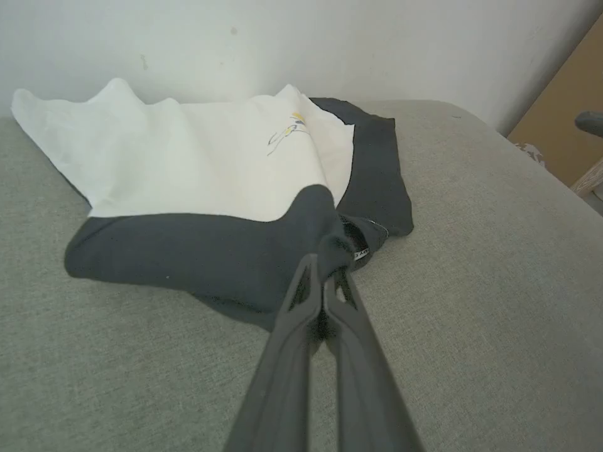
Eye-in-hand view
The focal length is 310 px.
[request] How far into the scene is the surface at x=135, y=84, counting from the camera?
(A) 18 in
(B) 47 in
(C) 29 in
(D) 76 in
[reply] A
[request] How far off is the surface at x=411, y=158 from whoever took this picture?
(A) 29 in
(B) 14 in
(C) 59 in
[reply] B
[request] What depth would a depth sensor at the camera report for the surface at x=205, y=410?
(A) 7 in
(B) 4 in
[reply] A
[request] distance from camera to the surface at x=183, y=85?
(A) 41 in
(B) 19 in
(C) 88 in
(D) 192 in
[reply] B
[request] What's the straight distance from the surface at x=553, y=144 over to the surface at x=461, y=48?
(A) 12 in
(B) 18 in
(C) 25 in
[reply] B
[request] I'd like the distance from the camera to the surface at x=580, y=385.
(A) 9 in
(B) 13 in
[reply] A
[request] Please report the distance between the lens and the surface at x=461, y=48.
(A) 25 in
(B) 12 in
(C) 53 in
[reply] A
[request] Range to the surface at x=553, y=144?
(A) 32 in
(B) 20 in
[reply] A
